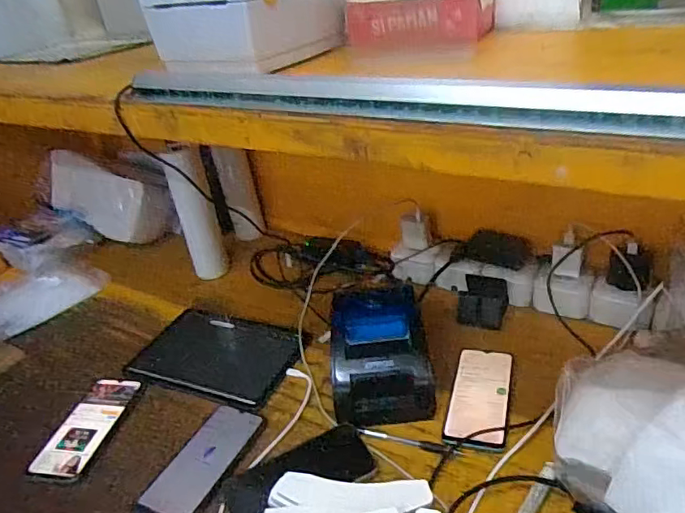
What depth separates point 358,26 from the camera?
70.4 centimetres

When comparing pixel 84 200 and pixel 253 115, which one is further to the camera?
pixel 84 200

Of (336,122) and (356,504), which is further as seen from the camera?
(356,504)

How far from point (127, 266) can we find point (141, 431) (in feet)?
1.510

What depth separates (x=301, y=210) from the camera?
1.101 m

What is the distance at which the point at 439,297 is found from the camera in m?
0.830

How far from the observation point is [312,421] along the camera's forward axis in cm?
69.6

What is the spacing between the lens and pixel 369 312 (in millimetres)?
704

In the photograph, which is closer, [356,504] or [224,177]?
[356,504]

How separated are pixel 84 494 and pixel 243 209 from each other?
0.610m

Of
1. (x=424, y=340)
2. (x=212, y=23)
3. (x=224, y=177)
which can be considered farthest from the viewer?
(x=224, y=177)

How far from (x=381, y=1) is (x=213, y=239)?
0.532m

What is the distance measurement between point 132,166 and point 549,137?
100.3 centimetres

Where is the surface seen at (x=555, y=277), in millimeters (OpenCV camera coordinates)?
(313, 30, 780)

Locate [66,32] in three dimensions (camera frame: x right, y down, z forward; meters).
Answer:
(-0.603, -0.492, 1.184)

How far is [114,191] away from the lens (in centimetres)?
106.5

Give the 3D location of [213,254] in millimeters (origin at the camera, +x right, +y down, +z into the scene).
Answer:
(-243, -4, 1018)

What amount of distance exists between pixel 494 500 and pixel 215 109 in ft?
1.623

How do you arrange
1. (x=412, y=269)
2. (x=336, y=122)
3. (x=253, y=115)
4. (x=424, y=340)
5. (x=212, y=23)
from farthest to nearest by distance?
(x=412, y=269) → (x=424, y=340) → (x=212, y=23) → (x=253, y=115) → (x=336, y=122)

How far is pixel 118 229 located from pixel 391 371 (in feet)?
2.438

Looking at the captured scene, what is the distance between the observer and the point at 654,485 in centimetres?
43.0

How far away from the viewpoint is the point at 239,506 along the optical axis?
597 millimetres

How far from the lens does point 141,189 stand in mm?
1068
